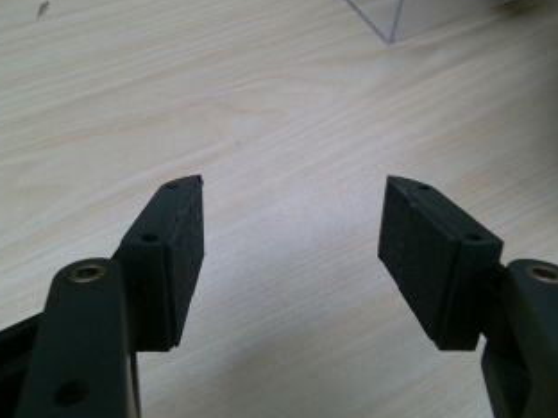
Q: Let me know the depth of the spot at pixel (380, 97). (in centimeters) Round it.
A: 19 centimeters
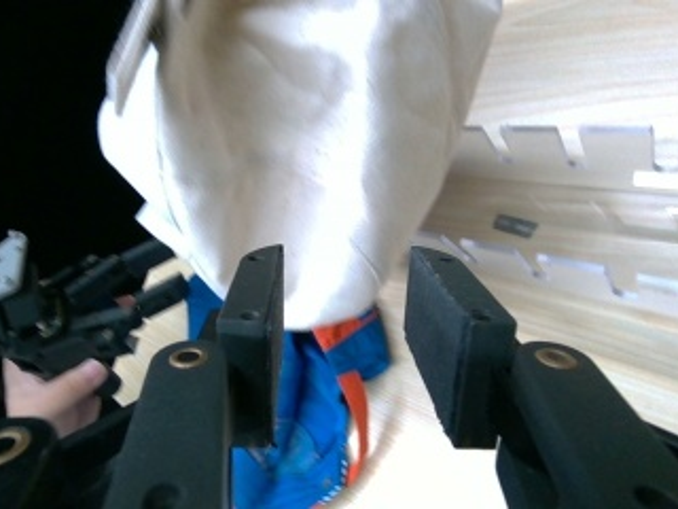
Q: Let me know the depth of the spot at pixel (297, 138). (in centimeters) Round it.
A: 18 centimeters
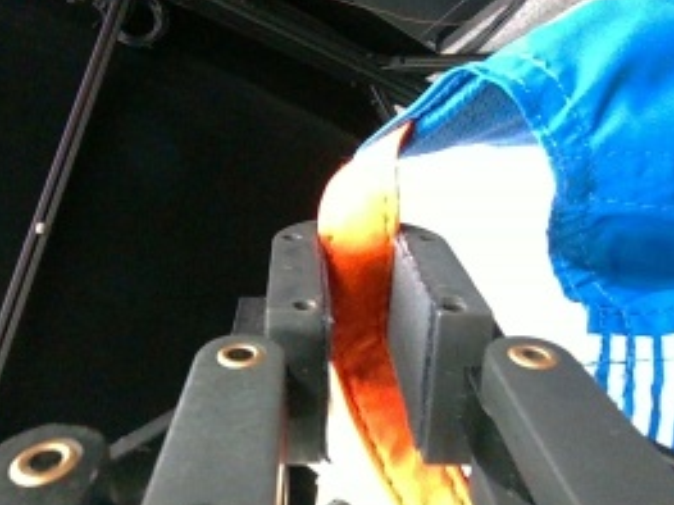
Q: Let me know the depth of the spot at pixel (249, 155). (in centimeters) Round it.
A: 157 centimeters
